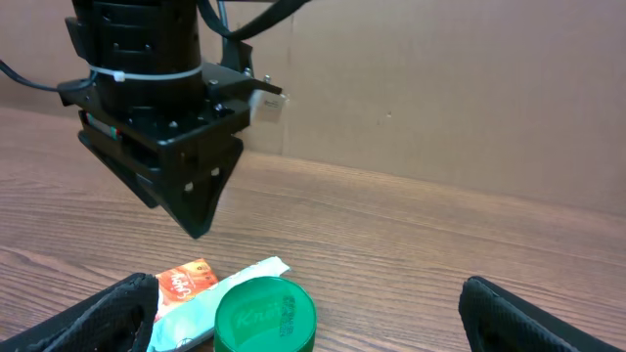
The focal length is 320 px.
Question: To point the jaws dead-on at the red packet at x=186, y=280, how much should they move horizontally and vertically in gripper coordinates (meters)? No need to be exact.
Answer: Shift 0.12 meters left and 0.14 meters down.

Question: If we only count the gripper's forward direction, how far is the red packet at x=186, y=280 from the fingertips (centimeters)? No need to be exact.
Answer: Around 16 centimeters to go.

